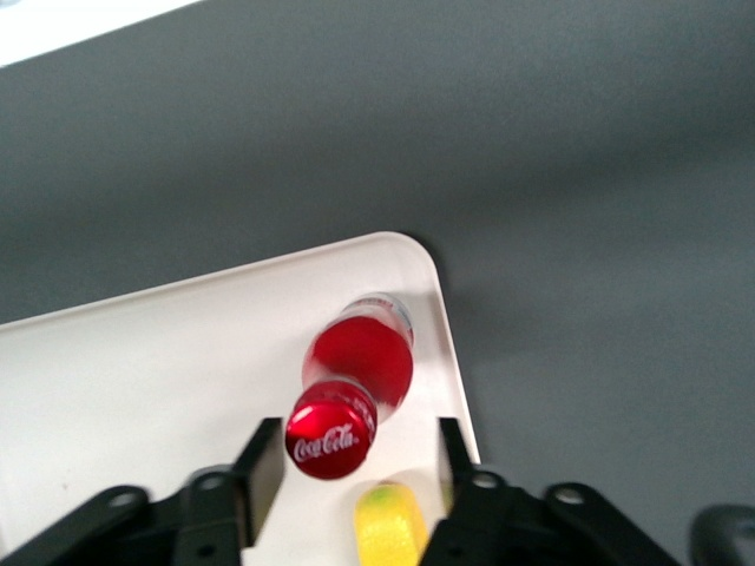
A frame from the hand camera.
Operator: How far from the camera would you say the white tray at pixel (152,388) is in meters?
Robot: Approx. 0.325 metres.
